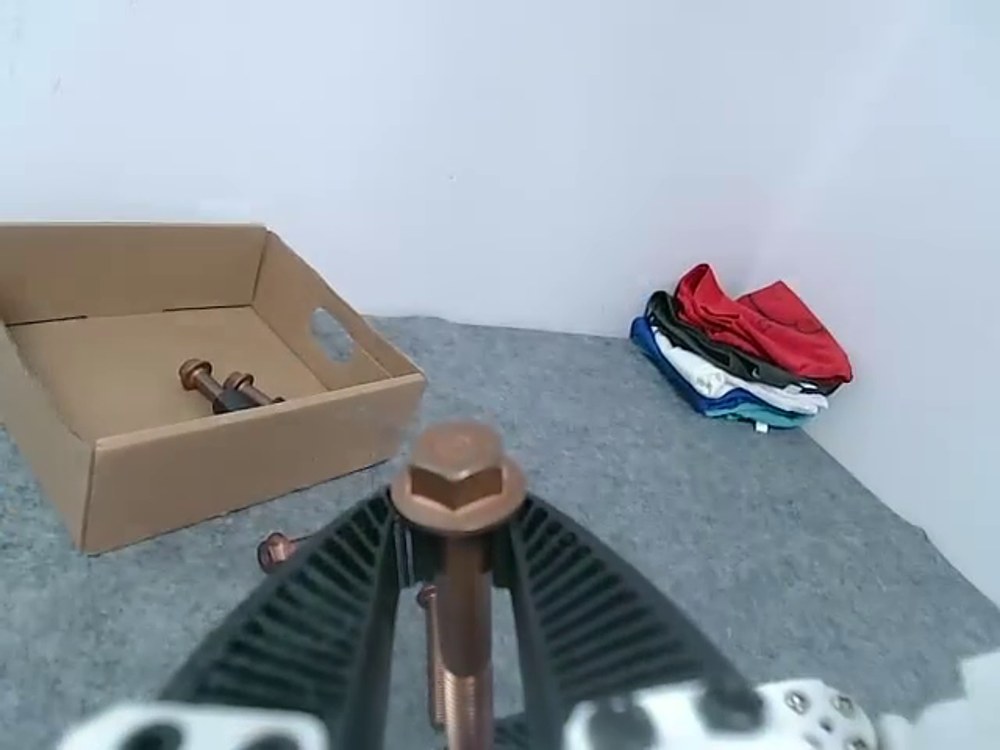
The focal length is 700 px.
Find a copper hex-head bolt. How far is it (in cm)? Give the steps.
Position in the image: (196, 371)
Endpoints: (189, 359), (207, 397)
Apparent size = sqrt((207 - 189)^2 + (397 - 359)^2) = 42 px
Real size: about 2.5 cm
Distance = focal length * real size / apparent size = 700 * 2.5 / 42 = 41.7 cm
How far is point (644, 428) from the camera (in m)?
0.628
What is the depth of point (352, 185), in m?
0.539
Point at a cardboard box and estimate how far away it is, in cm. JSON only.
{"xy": [110, 305], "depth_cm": 45.5}
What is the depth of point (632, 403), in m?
0.660
